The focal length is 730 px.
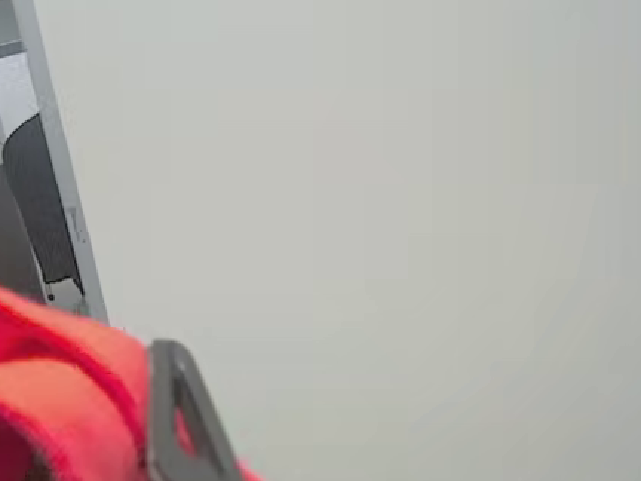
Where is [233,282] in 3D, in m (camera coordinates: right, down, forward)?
(-0.089, 0.044, 0.761)

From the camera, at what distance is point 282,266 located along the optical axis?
739 millimetres

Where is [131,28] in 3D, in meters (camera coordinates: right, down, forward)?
(-0.182, -0.207, 0.704)

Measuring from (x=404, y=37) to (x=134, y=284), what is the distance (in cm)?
38.0

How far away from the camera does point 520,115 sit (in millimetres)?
637

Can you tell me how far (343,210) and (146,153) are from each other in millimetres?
211

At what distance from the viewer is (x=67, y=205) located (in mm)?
791

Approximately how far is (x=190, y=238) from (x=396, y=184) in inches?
8.52

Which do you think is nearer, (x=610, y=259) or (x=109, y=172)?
(x=610, y=259)

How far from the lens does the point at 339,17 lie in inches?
25.52

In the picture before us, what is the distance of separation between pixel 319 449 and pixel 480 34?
0.435m

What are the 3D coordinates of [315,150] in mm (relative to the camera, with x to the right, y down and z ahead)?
(-7, -81, 692)

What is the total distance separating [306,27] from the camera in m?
0.659

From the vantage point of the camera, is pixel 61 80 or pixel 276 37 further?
pixel 61 80

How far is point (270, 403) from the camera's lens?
79.6 cm

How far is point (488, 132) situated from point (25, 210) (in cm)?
113.6

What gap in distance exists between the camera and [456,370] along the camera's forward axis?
721mm

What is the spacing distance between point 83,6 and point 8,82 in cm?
266.4

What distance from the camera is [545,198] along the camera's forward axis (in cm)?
65.1

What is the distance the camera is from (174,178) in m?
0.744
